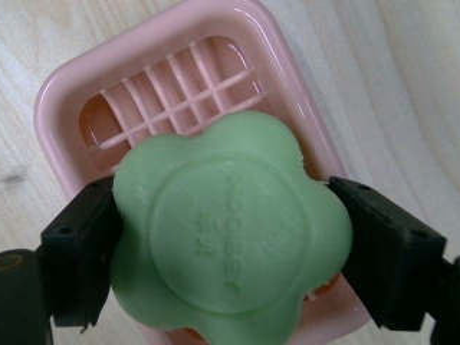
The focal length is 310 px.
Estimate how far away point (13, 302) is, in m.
0.05
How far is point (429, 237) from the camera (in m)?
0.06
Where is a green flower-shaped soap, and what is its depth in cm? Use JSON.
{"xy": [227, 233], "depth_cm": 6.8}
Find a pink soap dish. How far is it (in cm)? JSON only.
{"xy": [65, 108], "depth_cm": 9.8}
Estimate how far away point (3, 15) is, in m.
0.13
